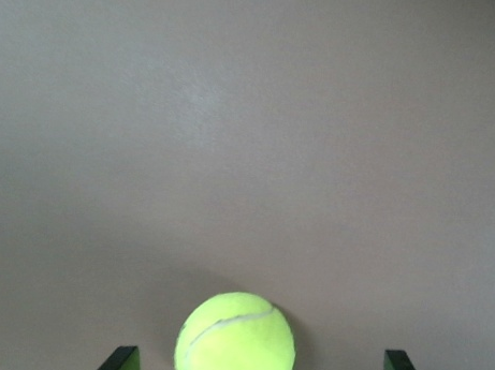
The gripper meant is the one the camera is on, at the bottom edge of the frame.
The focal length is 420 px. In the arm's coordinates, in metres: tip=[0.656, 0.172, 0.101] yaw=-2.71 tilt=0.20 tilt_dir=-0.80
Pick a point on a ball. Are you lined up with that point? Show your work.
Ball: pixel (234, 354)
Spot straight below the gripper: (281, 321)
Gap right in the image ≈ -0.022 m
Gap up in the image ≈ -0.012 m
Image right, in the arm's axes = (cos(yaw), sin(yaw)) = (cos(-2.71), sin(-2.71)) = (-0.908, -0.418)
Image up, in the arm's axes = (-sin(yaw), cos(yaw)) = (0.418, -0.908)
Move = gap right · image right + gap up · image up = -0.022 · (-0.908, -0.418) + (-0.012) · (0.418, -0.908) = (0.015, 0.020) m
Goal = tip + move = (0.656, 0.172) + (0.015, 0.020) = (0.671, 0.192) m
Length of the move = √(0.015² + 0.020²) = 0.025 m
Lined up (within 0.02 m)? 0.025 ≥ 0.02, so no
